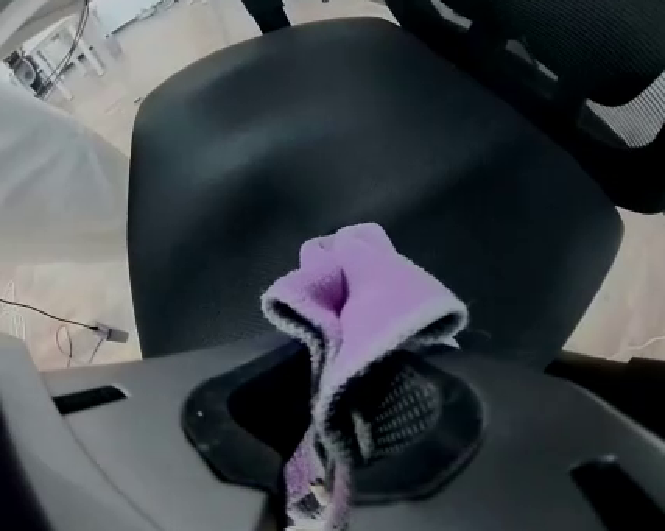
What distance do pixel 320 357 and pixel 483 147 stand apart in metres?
0.215

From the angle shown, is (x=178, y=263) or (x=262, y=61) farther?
(x=262, y=61)

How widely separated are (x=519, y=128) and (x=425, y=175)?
0.142 m

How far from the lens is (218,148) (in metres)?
0.195

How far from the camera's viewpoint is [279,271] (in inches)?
6.45

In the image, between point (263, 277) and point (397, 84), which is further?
point (397, 84)

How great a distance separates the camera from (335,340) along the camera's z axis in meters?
0.092

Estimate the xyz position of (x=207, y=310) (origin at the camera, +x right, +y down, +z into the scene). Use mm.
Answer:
(-89, 35, 163)

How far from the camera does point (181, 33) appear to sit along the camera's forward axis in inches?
50.89

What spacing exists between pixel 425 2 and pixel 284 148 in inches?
12.24

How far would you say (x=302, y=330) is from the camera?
8.9 cm

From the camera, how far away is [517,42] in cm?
14.1

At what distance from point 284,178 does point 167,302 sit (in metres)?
0.136

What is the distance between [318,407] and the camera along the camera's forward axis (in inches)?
3.64

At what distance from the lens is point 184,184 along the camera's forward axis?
0.191m

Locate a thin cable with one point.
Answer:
(35,312)

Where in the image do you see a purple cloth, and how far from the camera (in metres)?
(357, 293), 0.101 metres

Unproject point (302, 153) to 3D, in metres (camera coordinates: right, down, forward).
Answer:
(-0.026, -0.095, 0.185)

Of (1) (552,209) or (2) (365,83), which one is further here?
(2) (365,83)
